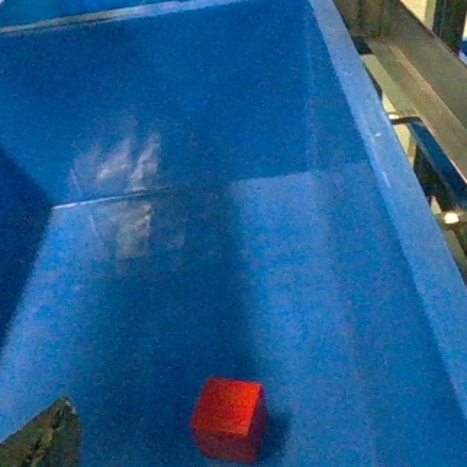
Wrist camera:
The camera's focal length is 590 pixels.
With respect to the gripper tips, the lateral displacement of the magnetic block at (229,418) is 3.5 cm left.
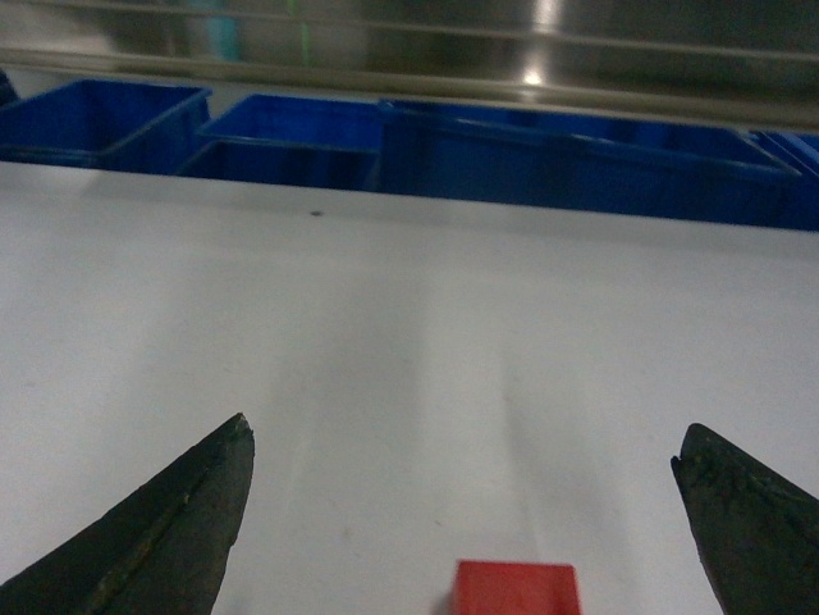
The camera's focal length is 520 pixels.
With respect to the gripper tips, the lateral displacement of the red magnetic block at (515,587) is 1.5 cm right.
